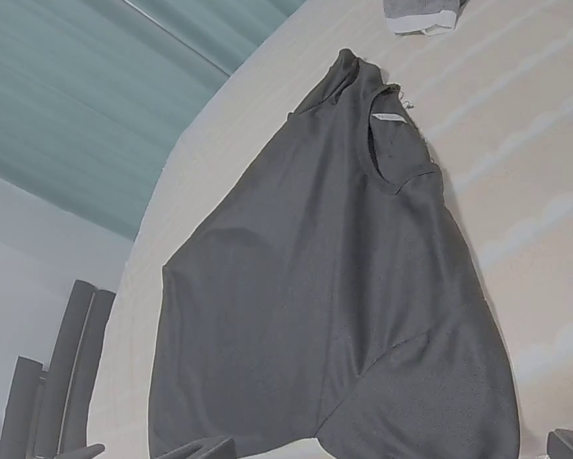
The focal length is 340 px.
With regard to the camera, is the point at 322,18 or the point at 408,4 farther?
the point at 322,18

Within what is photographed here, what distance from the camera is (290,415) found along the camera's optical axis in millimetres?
280

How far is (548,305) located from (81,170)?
271.8 cm

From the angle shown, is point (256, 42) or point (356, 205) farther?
point (256, 42)

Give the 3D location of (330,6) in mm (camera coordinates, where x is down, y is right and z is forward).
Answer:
(-609, 90, 861)

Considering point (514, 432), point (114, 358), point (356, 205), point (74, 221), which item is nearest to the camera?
point (514, 432)

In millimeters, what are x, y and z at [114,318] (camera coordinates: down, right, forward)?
(271, -574, 1085)

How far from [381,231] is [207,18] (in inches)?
67.41

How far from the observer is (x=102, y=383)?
92.3cm

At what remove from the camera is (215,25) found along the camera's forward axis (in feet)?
5.253

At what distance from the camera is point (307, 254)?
14.26 inches

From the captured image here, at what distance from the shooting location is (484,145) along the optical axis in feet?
0.806

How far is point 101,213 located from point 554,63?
2.919m

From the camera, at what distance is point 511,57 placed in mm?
265

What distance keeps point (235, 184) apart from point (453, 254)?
1.685ft

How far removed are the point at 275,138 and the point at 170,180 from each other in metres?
0.878

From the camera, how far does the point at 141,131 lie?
6.862 feet

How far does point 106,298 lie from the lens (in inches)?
96.21

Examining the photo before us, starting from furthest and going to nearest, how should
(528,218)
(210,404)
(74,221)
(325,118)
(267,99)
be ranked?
1. (74,221)
2. (267,99)
3. (325,118)
4. (210,404)
5. (528,218)

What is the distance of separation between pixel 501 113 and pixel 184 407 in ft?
1.688

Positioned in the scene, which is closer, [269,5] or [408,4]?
[408,4]

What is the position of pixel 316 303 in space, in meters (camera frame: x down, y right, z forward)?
(0.069, 0.027, 0.314)

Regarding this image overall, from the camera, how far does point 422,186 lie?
25.7 cm
